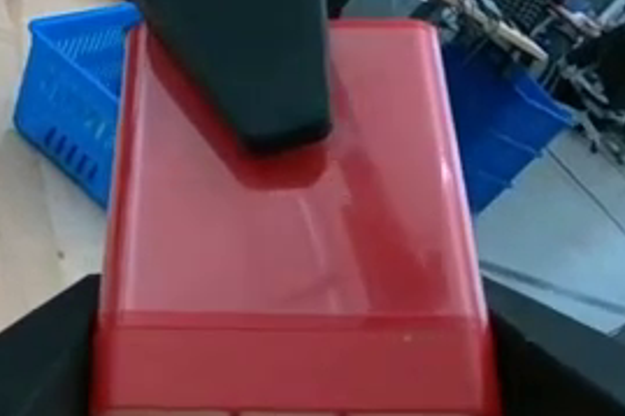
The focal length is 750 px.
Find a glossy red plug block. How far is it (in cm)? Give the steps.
Pixel: (296, 319)
Opposite edges: (108, 239), (472, 239)
Apparent size = 472 - 108 = 364 px
Actual size ≈ 4.3 cm
Depth = focal length * actual size / apparent size = 750 * 4.3 / 364 = 8.9 cm
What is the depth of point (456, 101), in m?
3.305
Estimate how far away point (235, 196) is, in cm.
9.1
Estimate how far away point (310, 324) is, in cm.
8.3
